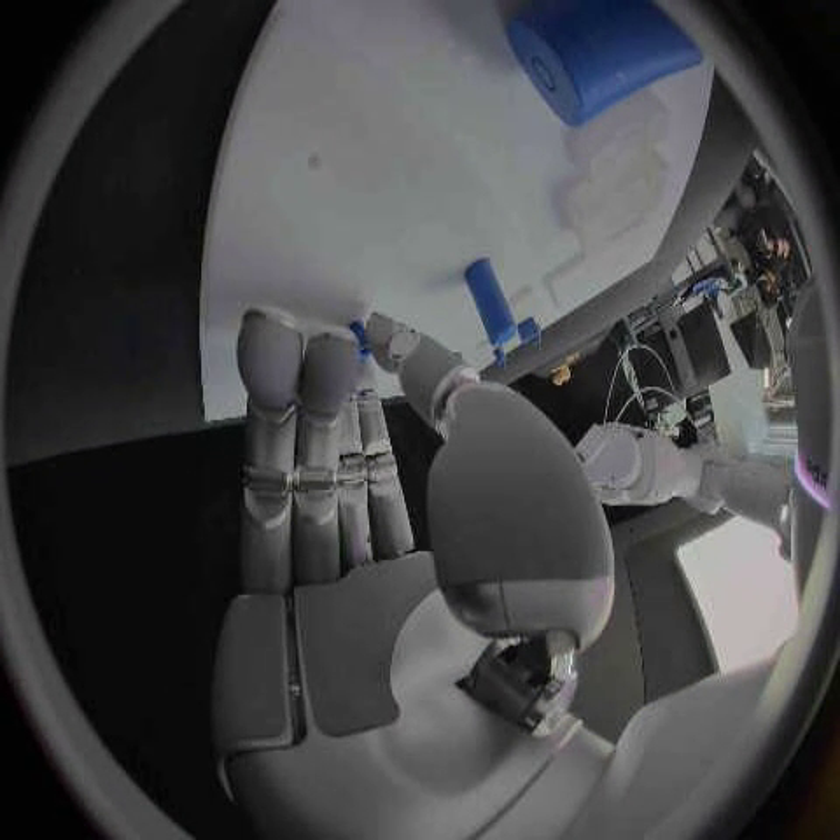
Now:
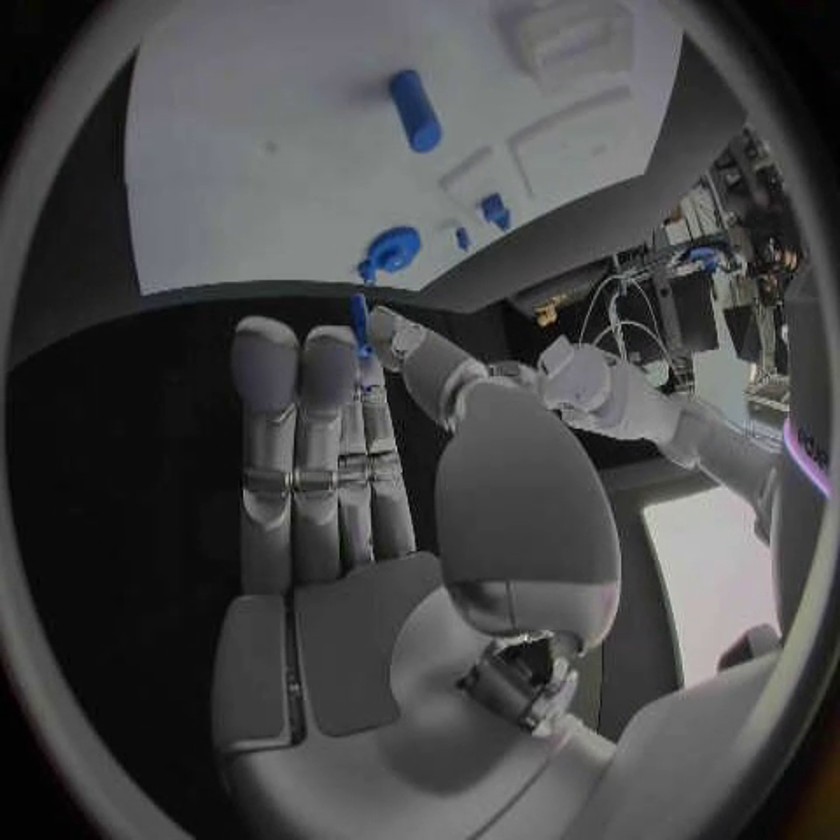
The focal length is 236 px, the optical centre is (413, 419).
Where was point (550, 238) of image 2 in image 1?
[570, 327]
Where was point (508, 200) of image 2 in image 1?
[539, 317]
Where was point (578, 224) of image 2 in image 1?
[594, 310]
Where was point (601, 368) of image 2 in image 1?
[631, 447]
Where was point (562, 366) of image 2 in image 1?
[597, 453]
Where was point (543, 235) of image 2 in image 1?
[564, 326]
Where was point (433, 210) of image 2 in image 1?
[476, 338]
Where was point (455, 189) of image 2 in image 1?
hidden
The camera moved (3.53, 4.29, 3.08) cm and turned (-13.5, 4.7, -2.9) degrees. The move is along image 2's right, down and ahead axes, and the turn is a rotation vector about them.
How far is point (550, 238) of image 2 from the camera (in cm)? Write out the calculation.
Match in image 1: (570, 327)
Lens distortion: too large to triangulate
Depth ≈ 33.5 cm
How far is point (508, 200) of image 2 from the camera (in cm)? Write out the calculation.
Match in image 1: (539, 317)
Lens distortion: too large to triangulate
Depth ≈ 20.6 cm
